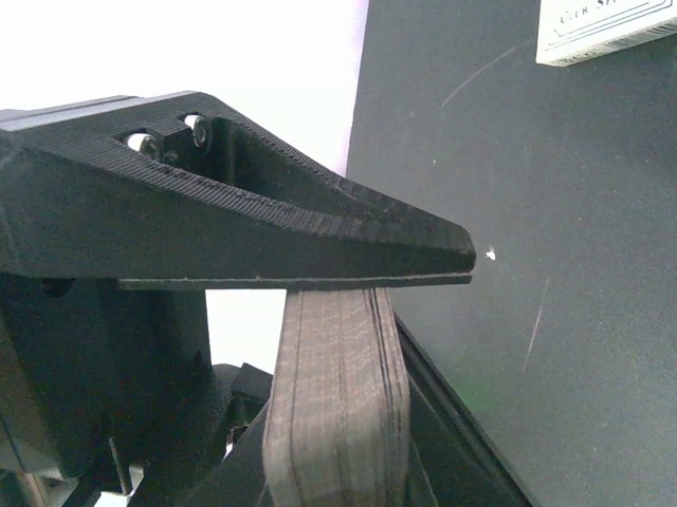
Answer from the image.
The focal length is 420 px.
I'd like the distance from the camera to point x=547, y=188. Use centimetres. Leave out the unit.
21.7
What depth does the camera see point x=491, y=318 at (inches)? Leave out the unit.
10.4
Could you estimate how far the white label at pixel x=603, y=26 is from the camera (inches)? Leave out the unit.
6.5
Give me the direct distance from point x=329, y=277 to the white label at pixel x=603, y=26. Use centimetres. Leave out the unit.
17.2
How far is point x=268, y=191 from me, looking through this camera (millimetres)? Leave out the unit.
96
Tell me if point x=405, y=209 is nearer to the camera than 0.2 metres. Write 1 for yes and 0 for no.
1
